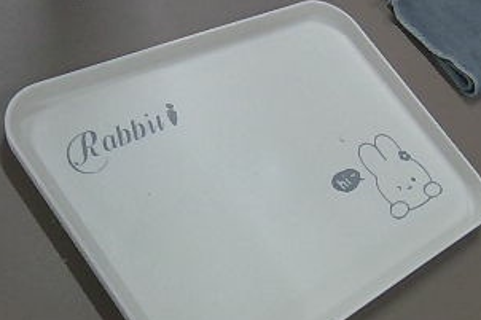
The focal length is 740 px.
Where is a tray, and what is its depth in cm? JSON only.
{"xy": [247, 177], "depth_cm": 49.3}
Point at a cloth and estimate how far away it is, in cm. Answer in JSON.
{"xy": [478, 43], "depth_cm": 65.7}
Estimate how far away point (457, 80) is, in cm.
63.0
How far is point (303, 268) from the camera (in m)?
0.476
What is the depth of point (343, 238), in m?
0.501
